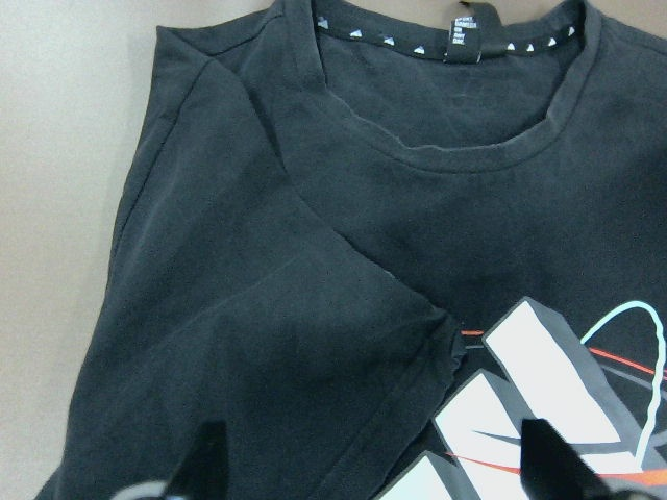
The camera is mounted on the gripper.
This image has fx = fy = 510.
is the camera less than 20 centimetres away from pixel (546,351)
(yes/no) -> No
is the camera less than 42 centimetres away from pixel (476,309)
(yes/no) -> Yes
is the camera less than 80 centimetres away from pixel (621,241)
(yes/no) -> Yes
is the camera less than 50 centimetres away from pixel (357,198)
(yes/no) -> Yes
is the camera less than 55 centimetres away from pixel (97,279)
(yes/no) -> Yes
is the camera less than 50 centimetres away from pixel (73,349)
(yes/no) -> Yes
